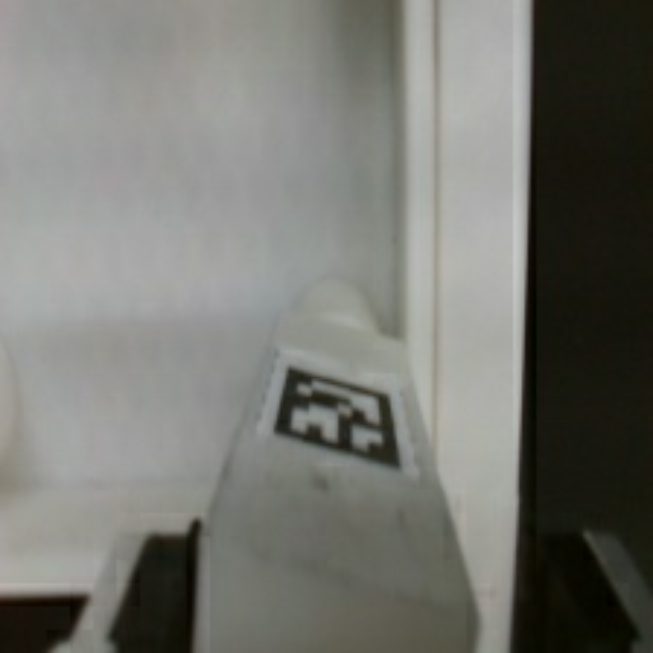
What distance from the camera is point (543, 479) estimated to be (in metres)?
0.145

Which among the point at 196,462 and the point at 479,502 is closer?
the point at 479,502

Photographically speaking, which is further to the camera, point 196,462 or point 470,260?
point 196,462

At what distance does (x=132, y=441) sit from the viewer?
0.484 ft

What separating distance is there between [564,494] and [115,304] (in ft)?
0.471

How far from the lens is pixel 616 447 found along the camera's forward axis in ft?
0.469

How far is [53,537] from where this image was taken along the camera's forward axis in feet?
0.460

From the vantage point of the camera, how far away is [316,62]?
130 mm

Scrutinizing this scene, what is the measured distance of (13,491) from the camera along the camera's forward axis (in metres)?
0.151

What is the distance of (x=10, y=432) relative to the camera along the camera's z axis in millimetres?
146

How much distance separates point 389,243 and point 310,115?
31mm

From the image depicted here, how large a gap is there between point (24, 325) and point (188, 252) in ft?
0.176

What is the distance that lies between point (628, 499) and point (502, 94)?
9.1 centimetres

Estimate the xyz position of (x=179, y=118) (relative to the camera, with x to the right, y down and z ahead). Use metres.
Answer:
(-0.044, -0.033, 0.134)

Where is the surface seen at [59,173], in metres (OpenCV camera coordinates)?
(-0.080, -0.025, 0.137)

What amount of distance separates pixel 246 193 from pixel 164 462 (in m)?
0.056

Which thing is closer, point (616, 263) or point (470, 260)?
point (470, 260)

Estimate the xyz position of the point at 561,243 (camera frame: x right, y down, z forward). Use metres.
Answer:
(0.067, -0.013, 0.135)

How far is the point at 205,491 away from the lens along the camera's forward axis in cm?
14.5

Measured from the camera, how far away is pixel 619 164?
0.432 feet

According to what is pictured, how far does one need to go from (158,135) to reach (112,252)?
0.025 metres
